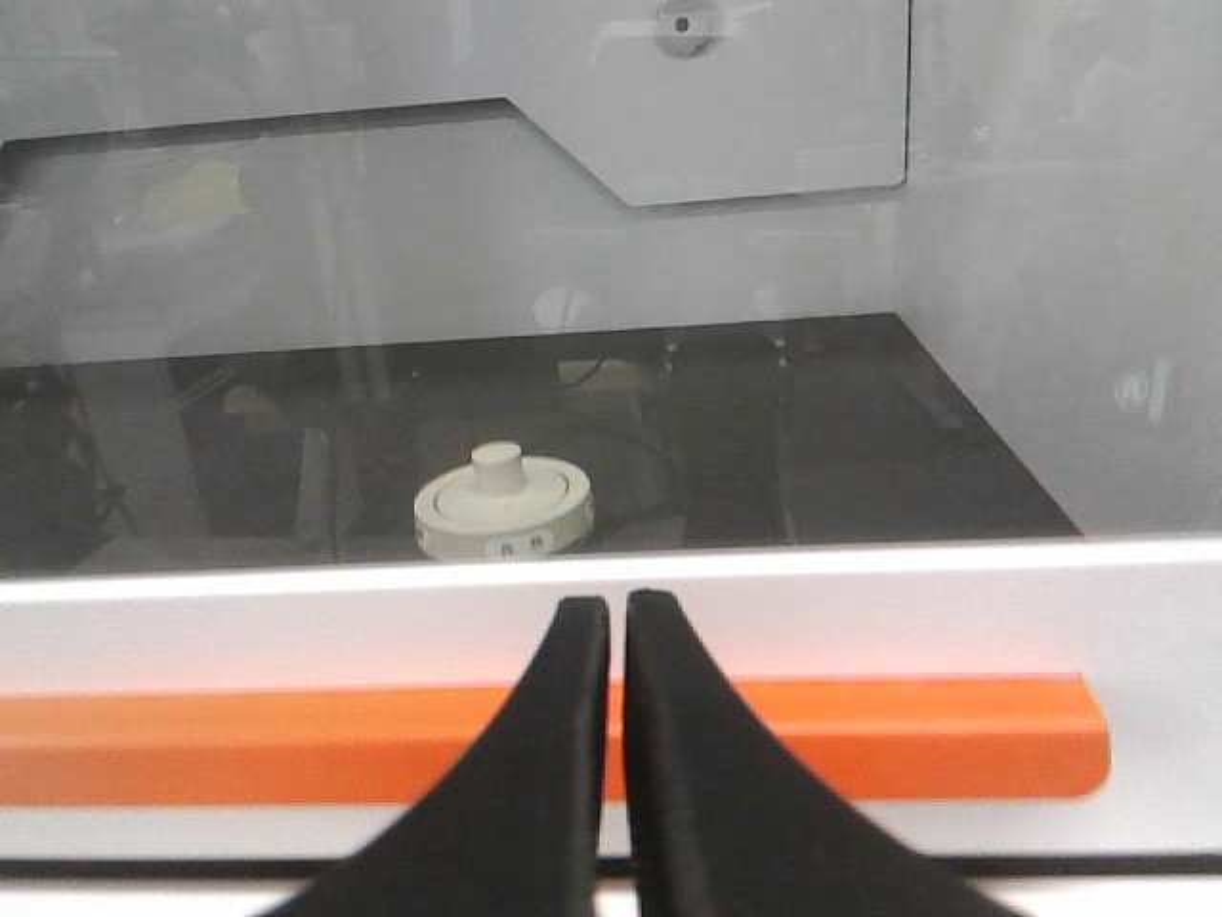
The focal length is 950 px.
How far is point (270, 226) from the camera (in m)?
1.00
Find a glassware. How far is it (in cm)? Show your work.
Location: (501, 505)
Opposite edges: (415, 500), (592, 500)
Span in pixels = 592 - 415 = 177 px
True span ~ 8.2 cm
Distance = focal length * true span / span in pixels = 950 * 8.2 / 177 = 44.0 cm
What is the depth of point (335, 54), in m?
0.91
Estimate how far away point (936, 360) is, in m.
0.83
